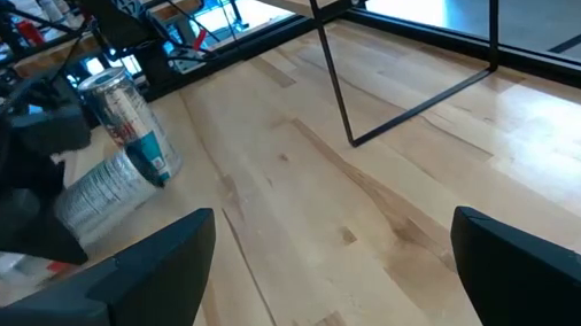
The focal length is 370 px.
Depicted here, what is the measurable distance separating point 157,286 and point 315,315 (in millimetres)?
210

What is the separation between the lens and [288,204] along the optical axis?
35.7cm

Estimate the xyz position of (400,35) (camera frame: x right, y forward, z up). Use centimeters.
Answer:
(17.6, 59.0, 20.5)

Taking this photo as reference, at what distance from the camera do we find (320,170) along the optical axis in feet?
1.256

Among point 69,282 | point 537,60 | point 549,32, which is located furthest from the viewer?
point 549,32

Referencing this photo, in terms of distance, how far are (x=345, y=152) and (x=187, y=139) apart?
24.6cm

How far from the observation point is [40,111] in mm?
329

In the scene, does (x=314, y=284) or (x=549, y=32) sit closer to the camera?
(x=314, y=284)

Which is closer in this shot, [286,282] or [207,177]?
[286,282]

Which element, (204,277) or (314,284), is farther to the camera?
(314,284)

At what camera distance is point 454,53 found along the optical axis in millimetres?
490

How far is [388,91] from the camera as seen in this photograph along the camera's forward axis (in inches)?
18.34

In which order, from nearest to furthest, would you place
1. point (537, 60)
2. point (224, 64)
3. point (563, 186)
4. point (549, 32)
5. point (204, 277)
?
point (204, 277) → point (563, 186) → point (537, 60) → point (224, 64) → point (549, 32)

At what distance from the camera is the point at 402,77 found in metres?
0.481

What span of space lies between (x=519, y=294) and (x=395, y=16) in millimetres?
608

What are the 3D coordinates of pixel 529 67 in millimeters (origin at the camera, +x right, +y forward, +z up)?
(264, 399, 106)

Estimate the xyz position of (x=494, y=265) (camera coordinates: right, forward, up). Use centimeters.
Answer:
(4.9, 8.8, -2.5)

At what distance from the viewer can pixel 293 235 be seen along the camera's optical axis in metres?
0.324

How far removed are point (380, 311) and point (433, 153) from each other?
0.169 metres

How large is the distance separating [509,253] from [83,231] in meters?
0.371

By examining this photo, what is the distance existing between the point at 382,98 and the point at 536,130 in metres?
0.175

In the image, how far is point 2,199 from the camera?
0.888 ft

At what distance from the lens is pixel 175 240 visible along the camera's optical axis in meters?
0.082
